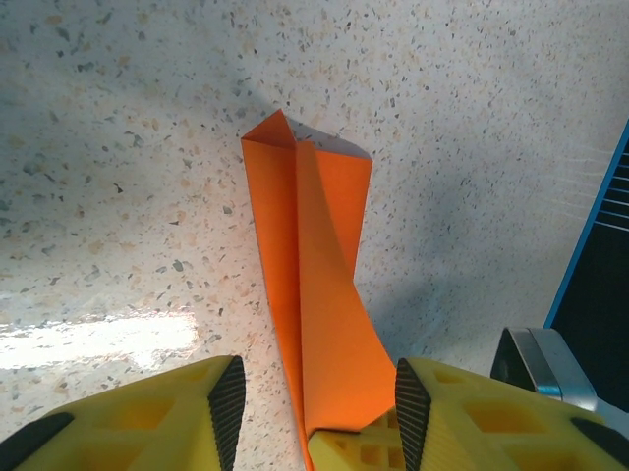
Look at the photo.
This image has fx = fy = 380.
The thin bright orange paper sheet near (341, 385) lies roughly 2.9 inches from the fingertips.
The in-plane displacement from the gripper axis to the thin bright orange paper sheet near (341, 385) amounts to 0.4 inches right and 2.2 inches down.
